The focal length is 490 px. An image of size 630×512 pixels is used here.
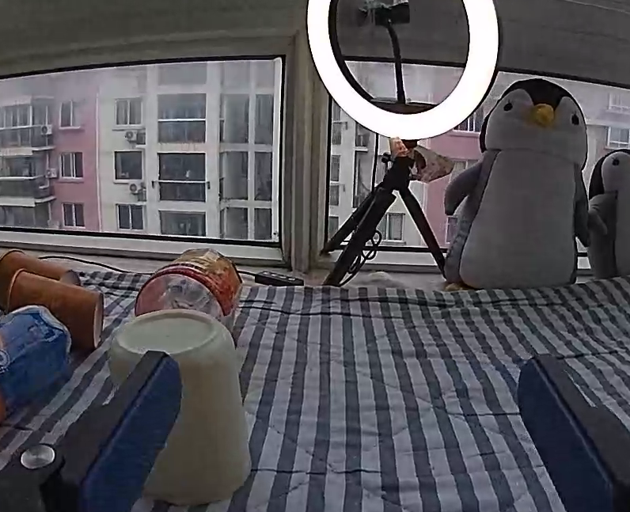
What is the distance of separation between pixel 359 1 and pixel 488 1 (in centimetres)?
21.5

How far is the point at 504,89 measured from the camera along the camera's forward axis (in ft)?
2.103

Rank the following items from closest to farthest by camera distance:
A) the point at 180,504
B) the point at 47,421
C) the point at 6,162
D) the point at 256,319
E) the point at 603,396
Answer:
1. the point at 180,504
2. the point at 47,421
3. the point at 603,396
4. the point at 256,319
5. the point at 6,162

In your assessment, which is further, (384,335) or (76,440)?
(384,335)

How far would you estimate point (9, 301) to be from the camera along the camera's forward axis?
1.224ft

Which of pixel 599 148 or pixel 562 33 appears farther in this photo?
pixel 599 148

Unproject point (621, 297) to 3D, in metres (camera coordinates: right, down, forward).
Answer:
(0.372, 0.057, 0.511)

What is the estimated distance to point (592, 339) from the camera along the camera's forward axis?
44.3 centimetres

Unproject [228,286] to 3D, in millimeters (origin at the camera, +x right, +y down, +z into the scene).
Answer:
(-77, 28, 428)

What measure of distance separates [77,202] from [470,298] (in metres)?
0.665

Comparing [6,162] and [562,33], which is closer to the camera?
[562,33]

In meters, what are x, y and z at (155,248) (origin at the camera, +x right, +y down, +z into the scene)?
(-0.255, -0.010, 0.753)

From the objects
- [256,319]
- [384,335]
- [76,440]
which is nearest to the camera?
[76,440]

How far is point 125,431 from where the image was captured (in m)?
0.086

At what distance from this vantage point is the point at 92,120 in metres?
0.745

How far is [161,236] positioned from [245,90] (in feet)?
0.917

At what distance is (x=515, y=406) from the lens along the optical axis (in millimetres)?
338

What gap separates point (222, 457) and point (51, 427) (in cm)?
14.4

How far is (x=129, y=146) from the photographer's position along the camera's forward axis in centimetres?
75.4

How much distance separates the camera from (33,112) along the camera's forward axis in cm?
74.7

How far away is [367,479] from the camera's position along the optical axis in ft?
0.885

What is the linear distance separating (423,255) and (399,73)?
0.949 ft
